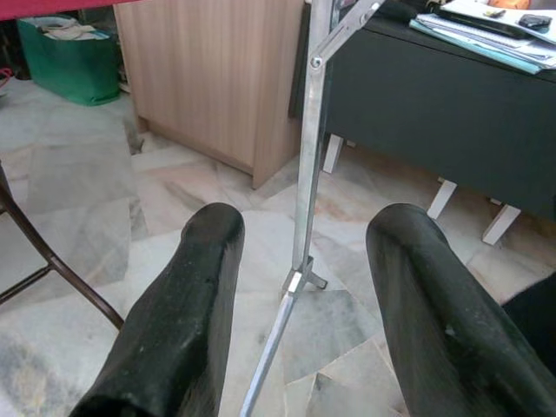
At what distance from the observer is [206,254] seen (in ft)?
0.250

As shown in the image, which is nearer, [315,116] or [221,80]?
[315,116]

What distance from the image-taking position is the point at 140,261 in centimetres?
90.2

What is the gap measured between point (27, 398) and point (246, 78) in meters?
0.854

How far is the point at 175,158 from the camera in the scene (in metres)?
1.226

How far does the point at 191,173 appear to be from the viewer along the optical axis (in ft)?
3.864

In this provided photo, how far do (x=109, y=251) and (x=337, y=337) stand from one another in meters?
0.616

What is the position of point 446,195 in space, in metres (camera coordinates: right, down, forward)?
(0.521, -0.043, 1.081)

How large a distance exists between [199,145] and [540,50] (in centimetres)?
96.8

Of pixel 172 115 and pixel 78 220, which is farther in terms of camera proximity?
pixel 172 115

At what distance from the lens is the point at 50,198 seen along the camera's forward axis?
1023 mm

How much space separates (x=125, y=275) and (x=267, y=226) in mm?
405

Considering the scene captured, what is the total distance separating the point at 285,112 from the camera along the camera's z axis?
3.592ft

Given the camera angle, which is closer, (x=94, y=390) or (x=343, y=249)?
(x=94, y=390)

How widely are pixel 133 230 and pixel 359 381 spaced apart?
0.690 meters

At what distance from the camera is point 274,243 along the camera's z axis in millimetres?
1001

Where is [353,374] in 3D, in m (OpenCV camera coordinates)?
(0.164, 0.357, 0.757)

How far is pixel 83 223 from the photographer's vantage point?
970 millimetres

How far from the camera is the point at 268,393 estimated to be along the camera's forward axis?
70.9 cm

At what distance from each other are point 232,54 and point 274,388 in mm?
813

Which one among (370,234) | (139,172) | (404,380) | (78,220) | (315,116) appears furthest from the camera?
(139,172)

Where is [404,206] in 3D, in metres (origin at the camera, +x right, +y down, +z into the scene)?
(0.037, -0.001, 0.102)

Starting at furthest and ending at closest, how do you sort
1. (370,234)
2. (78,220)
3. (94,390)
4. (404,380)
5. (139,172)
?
(139,172), (78,220), (370,234), (404,380), (94,390)
